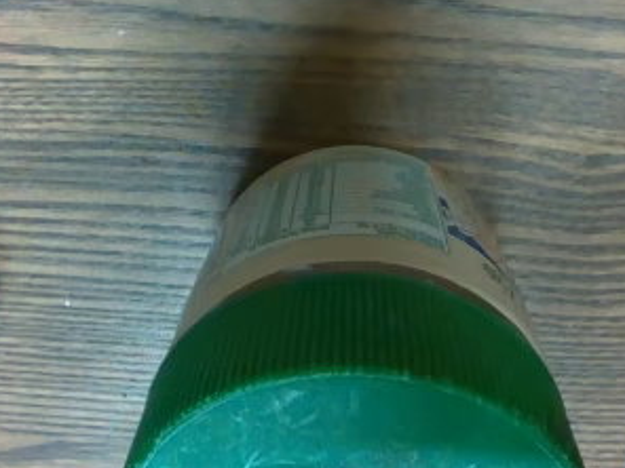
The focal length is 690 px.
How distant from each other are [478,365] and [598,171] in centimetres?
9.0

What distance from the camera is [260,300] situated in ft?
0.312

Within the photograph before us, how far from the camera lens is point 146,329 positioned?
17.9 cm

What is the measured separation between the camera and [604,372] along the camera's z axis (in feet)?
0.583

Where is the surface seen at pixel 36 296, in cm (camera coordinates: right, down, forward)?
(-7.1, 1.6, 17.6)

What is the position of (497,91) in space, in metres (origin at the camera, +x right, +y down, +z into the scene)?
(0.040, -0.031, 0.148)

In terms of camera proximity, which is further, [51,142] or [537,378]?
[51,142]

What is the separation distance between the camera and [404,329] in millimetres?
85

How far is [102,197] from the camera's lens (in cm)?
16.3

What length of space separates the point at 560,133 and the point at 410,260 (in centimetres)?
6.9

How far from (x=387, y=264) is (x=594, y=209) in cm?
8.1

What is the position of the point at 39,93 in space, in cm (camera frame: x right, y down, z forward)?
(-6.2, -3.2, 15.3)

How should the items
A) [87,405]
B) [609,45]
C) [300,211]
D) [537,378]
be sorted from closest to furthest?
[537,378] < [300,211] < [609,45] < [87,405]

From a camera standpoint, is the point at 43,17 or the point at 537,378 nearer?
the point at 537,378

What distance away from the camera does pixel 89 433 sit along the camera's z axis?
0.639 feet

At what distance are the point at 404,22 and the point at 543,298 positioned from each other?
0.076 metres

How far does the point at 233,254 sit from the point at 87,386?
0.307 feet

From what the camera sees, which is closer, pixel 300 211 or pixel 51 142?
pixel 300 211

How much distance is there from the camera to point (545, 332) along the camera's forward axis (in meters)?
0.174

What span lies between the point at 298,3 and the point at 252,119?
0.091 ft

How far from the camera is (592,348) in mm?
175

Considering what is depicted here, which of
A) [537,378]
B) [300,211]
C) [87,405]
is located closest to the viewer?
[537,378]

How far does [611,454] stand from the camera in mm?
189
